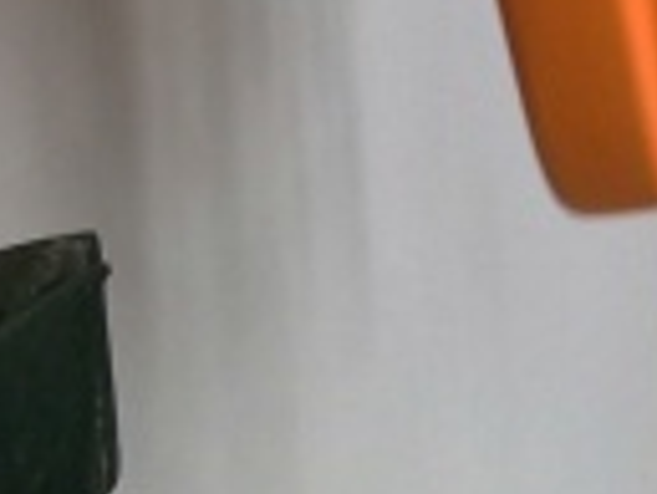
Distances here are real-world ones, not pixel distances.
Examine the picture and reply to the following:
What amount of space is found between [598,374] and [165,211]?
0.664 ft

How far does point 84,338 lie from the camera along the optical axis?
87mm

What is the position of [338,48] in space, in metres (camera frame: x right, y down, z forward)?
(0.003, -0.039, 0.220)

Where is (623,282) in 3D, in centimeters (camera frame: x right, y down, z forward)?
(10.0, 1.2, 36.5)

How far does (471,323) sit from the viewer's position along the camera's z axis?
0.262 m

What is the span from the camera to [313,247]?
0.676ft

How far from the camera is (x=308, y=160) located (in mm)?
207

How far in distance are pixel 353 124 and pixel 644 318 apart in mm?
200

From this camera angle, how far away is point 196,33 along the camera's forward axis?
7.18 inches

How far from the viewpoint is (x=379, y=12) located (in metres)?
0.234

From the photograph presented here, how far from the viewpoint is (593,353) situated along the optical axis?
1.106 feet

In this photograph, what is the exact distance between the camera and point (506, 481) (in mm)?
271

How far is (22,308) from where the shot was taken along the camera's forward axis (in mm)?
78

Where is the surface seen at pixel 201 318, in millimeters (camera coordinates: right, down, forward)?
(-18, 11, 178)

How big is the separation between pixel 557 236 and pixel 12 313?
253 millimetres
